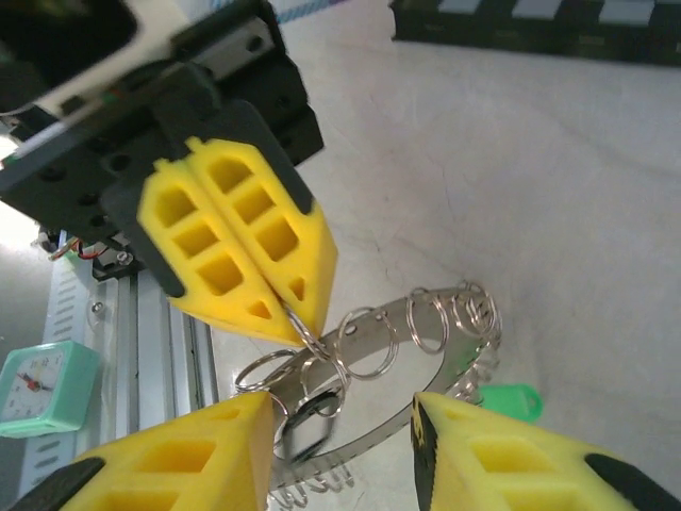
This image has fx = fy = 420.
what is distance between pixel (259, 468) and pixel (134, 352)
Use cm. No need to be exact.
Approximately 30 cm
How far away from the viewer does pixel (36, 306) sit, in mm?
Approximately 387 mm
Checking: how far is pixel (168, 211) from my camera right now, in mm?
Approximately 121 mm
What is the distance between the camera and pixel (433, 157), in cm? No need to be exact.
Approximately 39 cm
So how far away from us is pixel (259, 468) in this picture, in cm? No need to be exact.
Approximately 8 cm
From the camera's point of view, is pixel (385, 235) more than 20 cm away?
Yes
